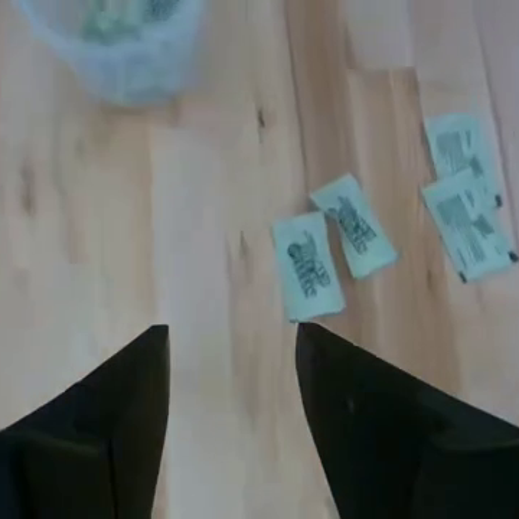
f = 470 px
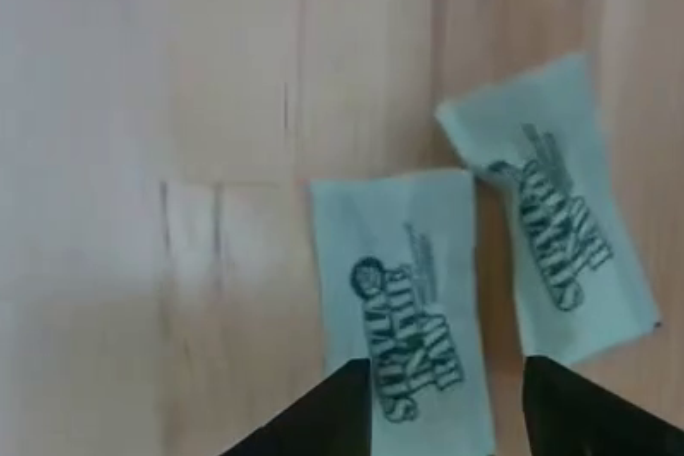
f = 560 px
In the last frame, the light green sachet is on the right.
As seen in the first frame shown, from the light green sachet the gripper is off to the left.
